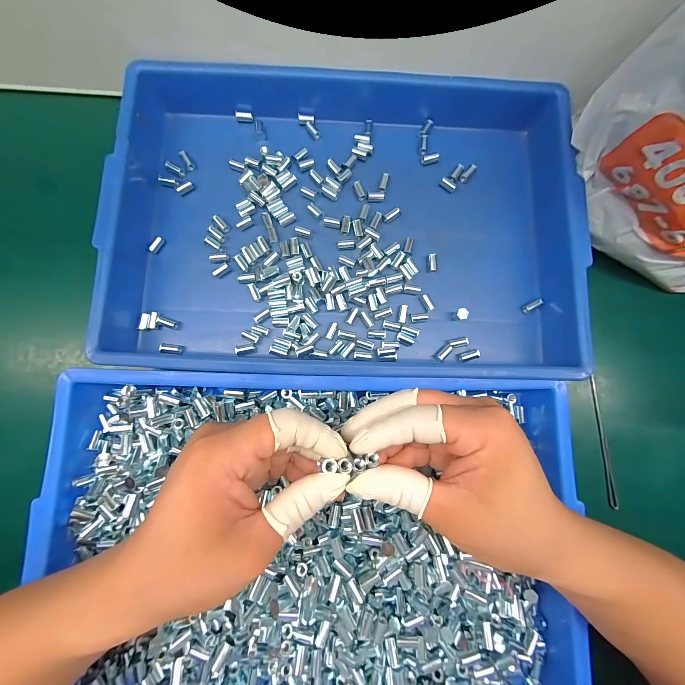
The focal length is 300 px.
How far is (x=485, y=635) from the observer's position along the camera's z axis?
9.09 inches

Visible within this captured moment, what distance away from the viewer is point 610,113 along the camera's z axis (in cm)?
22.7

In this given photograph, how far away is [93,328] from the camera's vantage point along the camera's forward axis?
241mm

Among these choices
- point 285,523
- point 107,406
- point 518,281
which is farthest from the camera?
point 518,281

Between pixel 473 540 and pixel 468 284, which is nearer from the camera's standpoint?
pixel 473 540

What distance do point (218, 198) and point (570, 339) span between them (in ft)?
1.182

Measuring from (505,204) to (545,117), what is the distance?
8.9 cm

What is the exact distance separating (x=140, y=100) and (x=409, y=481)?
15.94 inches

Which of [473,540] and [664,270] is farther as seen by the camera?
[664,270]

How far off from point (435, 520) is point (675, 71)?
0.314 meters

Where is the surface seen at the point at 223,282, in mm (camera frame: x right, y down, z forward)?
(-117, -59, 291)

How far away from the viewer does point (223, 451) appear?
150 millimetres

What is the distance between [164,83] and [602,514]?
23.55 inches

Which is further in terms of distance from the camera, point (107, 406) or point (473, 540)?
point (107, 406)

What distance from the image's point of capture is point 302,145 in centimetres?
30.7

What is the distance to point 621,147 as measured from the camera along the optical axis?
0.758 ft

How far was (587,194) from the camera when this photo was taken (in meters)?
0.275

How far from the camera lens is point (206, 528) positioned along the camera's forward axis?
0.141 metres

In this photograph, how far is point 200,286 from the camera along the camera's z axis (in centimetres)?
29.2

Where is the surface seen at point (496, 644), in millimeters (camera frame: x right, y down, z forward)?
(120, 237, 232)

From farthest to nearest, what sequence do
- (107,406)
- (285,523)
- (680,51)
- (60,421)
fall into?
1. (107,406)
2. (60,421)
3. (680,51)
4. (285,523)

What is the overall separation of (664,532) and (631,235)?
0.902 ft

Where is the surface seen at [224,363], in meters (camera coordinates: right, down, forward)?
(-0.099, 0.018, 0.248)
